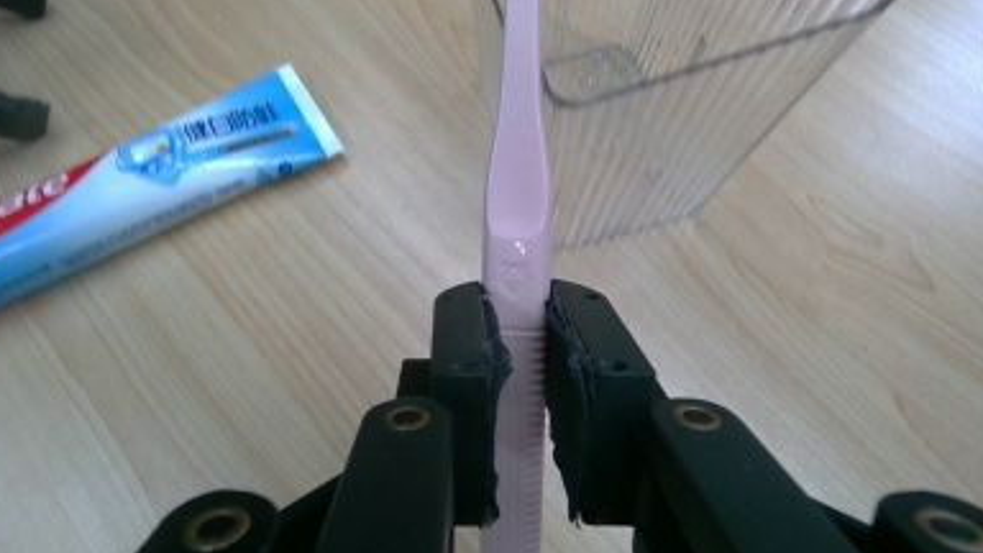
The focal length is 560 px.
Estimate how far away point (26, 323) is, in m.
0.247
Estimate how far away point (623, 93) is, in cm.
14.1
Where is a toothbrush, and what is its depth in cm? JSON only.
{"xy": [518, 177], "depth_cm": 9.5}
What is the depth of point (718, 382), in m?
0.223
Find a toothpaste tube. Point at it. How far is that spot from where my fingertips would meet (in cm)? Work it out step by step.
Where the fingertips would meet: at (511, 339), depth: about 11.2 cm
Toothpaste tube: at (259, 134), depth: about 25.6 cm
Forward = object depth - fingertip depth = 25.6 - 11.2 = 14.4 cm
Right of the fingertips: about -10.4 cm
Down from the fingertips: about -8.4 cm
Straight-line distance = sqrt(forward^2 + right^2 + down^2) = sqrt(14.4^2 + (-10.4)^2 + (-8.4)^2) = 19.6 cm
